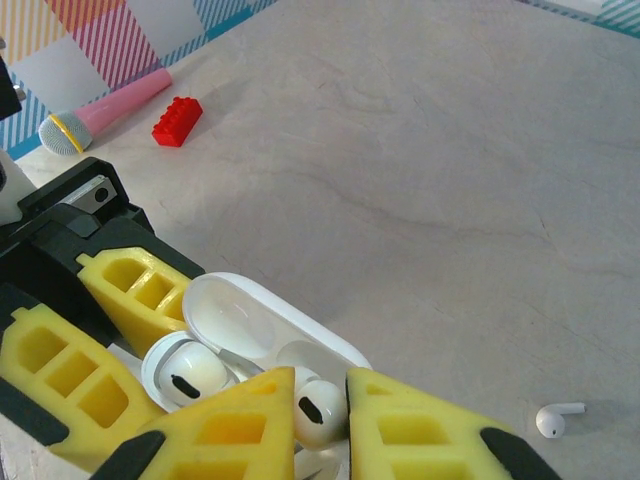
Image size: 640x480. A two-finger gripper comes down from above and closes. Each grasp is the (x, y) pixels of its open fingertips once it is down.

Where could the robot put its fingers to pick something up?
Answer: [[527, 394], [581, 444]]

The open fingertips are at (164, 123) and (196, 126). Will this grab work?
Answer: Yes

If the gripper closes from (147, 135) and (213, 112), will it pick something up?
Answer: Yes

